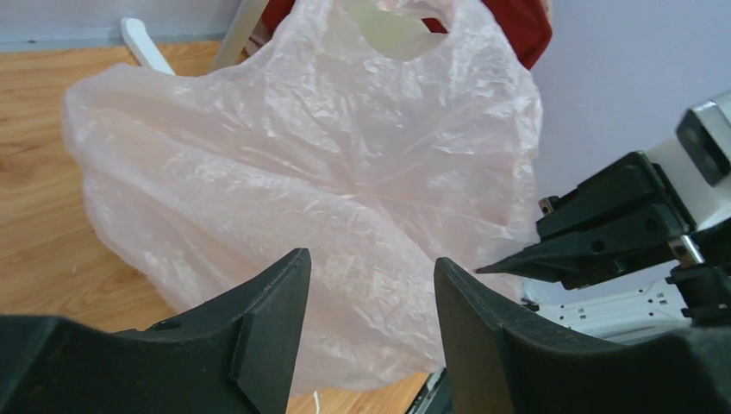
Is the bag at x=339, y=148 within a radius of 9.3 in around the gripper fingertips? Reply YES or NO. YES
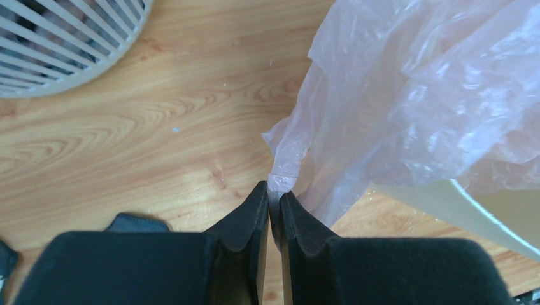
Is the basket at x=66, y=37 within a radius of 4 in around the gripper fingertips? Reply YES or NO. NO
